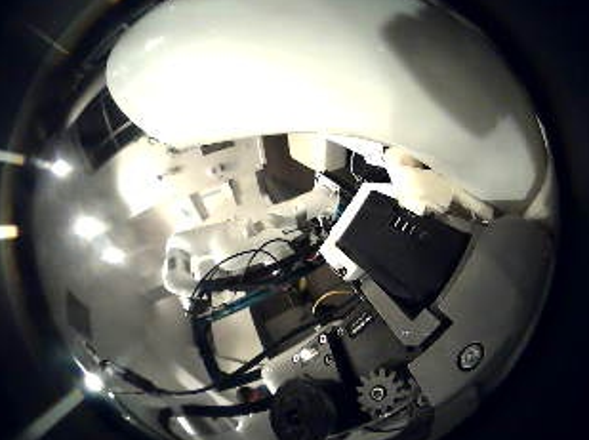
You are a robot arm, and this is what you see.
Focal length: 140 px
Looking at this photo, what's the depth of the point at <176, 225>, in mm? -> Approximately 3046 millimetres
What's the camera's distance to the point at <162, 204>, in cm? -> Approximately 257.2 centimetres
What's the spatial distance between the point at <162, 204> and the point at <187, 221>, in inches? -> Approximately 31.0 inches
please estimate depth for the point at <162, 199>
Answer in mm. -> Approximately 2508 millimetres
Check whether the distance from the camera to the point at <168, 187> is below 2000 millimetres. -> No
